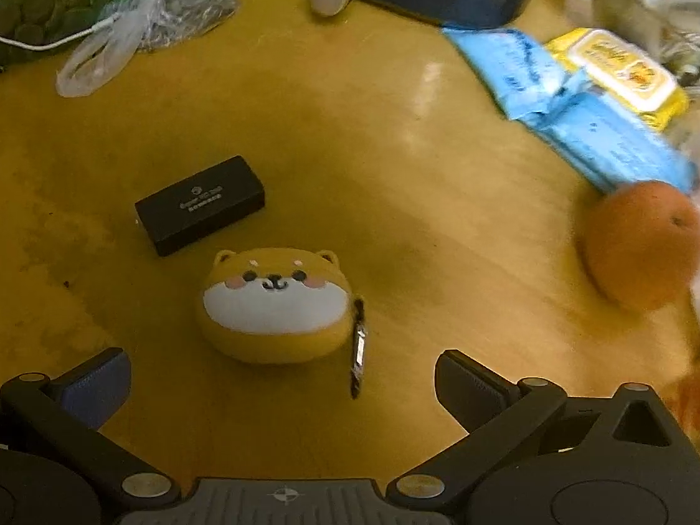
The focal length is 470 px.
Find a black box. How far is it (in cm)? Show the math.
Position in the image: (199, 204)
Edge pixels: (145, 232), (258, 176)
Size in the image = √((258 − 145)² + (232 − 176)²) = 126 px
Physical size ≈ 6.9 cm
Distance = focal length × physical size / size in the image = 470 × 6.9 / 126 = 25.7 cm
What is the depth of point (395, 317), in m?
0.235
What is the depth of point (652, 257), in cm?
19.3
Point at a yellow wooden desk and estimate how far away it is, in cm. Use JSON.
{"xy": [416, 157], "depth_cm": 29.2}
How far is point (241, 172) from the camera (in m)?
0.262
